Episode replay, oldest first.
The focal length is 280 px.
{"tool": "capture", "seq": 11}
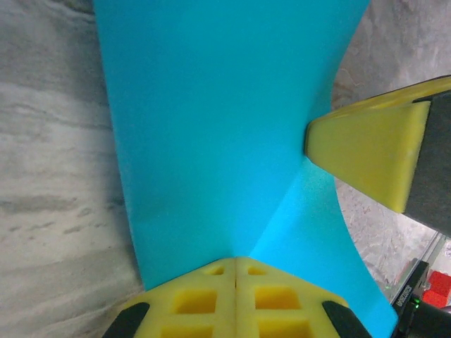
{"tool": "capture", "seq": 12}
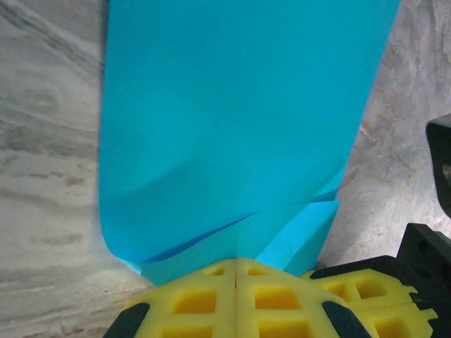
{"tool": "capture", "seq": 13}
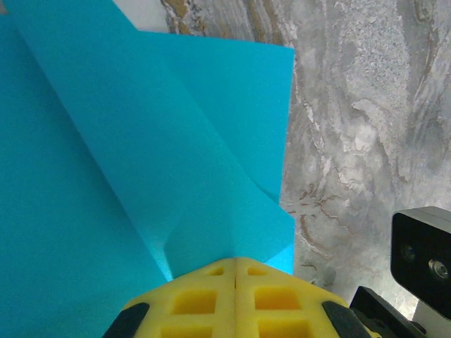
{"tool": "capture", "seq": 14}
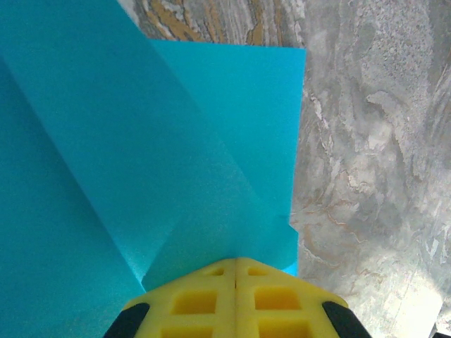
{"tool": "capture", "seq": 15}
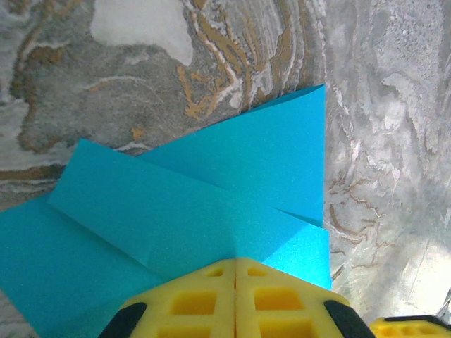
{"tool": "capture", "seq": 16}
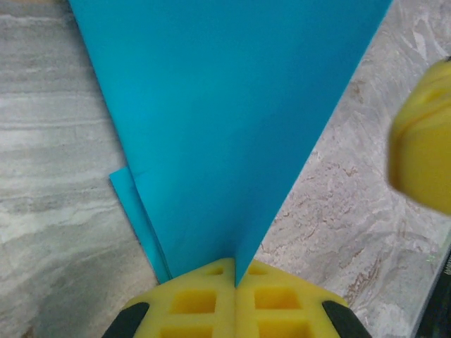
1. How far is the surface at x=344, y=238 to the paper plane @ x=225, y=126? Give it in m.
0.107
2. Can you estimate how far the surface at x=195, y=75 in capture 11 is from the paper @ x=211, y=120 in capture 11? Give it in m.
0.012
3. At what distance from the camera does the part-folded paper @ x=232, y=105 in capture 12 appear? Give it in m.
0.073
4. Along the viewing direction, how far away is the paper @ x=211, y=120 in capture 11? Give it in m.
0.072
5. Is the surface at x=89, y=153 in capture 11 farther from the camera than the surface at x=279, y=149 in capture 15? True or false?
false
